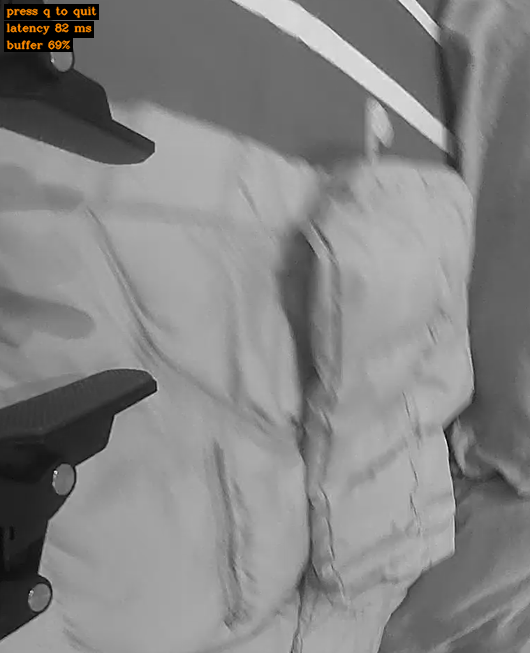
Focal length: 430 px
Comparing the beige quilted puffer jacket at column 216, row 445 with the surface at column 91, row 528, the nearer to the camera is the surface at column 91, row 528.
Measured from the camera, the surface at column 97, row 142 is 91 millimeters away.
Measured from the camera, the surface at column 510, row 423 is 422 millimeters away.
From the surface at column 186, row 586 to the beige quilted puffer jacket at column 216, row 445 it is 74 millimeters.
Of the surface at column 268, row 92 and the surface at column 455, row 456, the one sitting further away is the surface at column 455, row 456.
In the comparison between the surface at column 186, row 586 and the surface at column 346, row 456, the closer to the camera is the surface at column 186, row 586.
